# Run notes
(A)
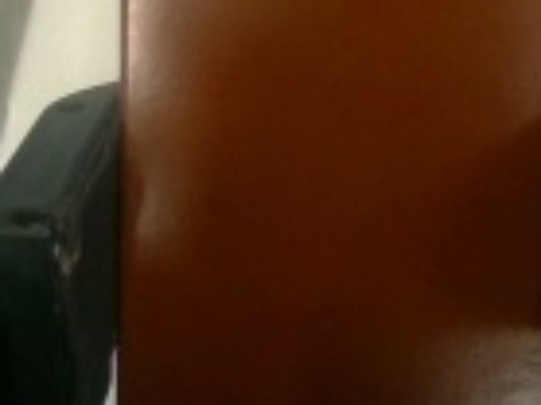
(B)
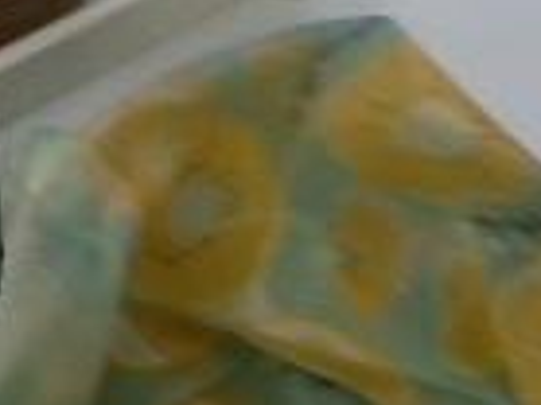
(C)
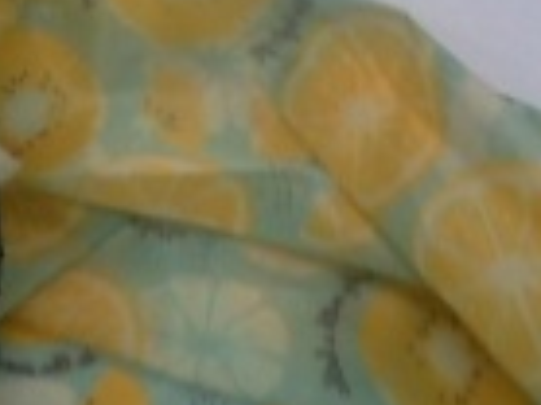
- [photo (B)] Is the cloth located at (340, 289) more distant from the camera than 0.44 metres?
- No.
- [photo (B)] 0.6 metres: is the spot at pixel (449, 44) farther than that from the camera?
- No.
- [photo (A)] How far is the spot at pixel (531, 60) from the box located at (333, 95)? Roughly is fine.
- 0.02 metres.
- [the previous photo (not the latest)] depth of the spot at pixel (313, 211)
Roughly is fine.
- 0.21 metres.
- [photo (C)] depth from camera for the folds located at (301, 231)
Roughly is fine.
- 0.23 metres.
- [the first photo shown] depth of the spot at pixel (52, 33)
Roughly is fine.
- 0.27 metres.
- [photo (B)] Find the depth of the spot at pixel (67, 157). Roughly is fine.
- 0.14 metres.
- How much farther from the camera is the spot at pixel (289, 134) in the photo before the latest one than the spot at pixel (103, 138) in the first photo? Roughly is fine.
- 0.11 metres.
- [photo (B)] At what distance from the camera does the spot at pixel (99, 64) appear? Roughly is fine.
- 0.23 metres.
